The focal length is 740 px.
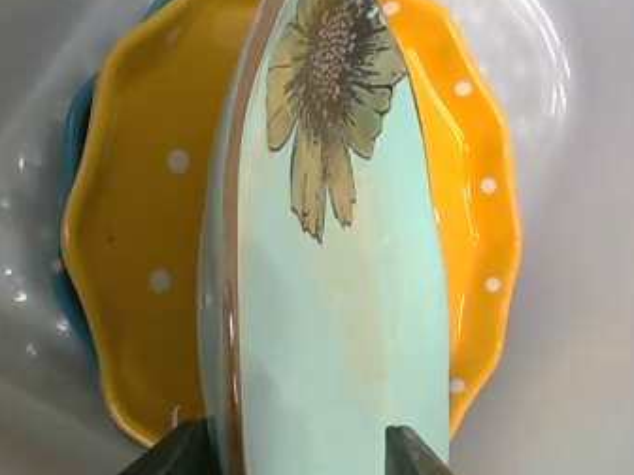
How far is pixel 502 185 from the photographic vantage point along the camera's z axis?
0.311m

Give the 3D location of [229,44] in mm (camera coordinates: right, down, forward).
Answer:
(-27, -59, 234)

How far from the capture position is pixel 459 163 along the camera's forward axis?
1.007 ft

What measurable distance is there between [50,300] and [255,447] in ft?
0.464

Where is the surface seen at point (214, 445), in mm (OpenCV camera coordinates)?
(-19, 38, 131)

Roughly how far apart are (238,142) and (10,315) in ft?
0.469

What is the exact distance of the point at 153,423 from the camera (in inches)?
8.73

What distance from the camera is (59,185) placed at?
0.814 feet

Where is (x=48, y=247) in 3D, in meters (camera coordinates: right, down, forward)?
(-0.089, 0.004, 0.246)

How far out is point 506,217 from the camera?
313mm

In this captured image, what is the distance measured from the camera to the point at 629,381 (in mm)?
279

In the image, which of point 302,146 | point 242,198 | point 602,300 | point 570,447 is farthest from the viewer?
point 602,300

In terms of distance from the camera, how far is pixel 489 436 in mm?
303

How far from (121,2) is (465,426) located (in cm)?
21.2

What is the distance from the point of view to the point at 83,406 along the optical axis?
0.252 m

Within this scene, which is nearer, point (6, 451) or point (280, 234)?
point (280, 234)

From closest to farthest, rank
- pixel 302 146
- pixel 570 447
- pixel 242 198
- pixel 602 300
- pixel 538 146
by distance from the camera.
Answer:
pixel 242 198
pixel 302 146
pixel 570 447
pixel 602 300
pixel 538 146

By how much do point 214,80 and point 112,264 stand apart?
64 mm

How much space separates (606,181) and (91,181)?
23.9cm

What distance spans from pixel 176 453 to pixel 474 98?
0.716 feet

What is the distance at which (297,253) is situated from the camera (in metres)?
0.149

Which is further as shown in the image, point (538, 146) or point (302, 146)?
point (538, 146)
